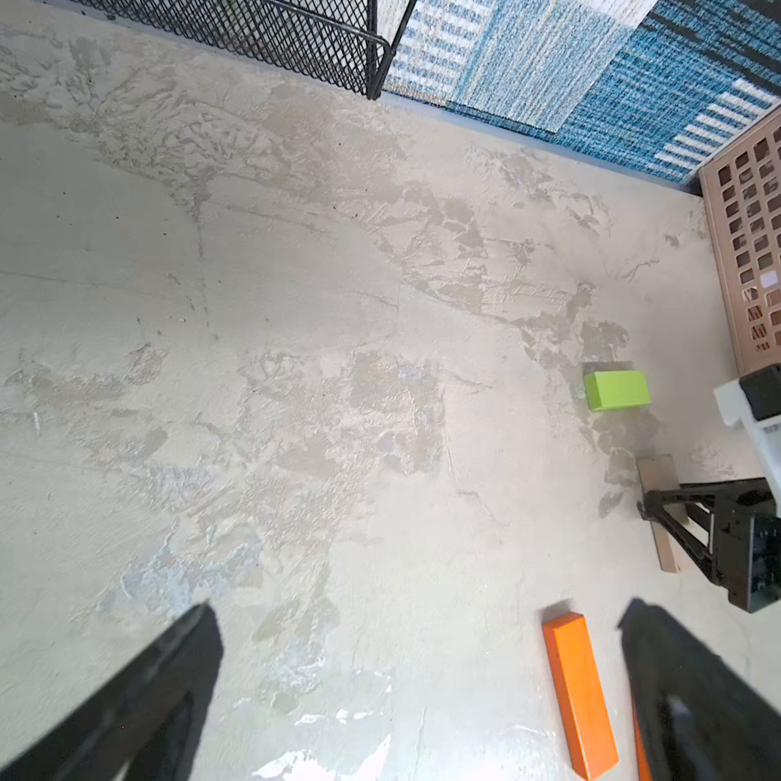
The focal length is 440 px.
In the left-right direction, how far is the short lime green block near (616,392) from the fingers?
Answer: 15.4 centimetres right
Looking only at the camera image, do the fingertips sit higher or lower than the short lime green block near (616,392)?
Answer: Lower
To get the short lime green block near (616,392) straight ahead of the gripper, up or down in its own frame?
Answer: Down
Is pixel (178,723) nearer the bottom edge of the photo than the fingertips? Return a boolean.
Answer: True
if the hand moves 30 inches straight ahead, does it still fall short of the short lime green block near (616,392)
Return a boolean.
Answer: False
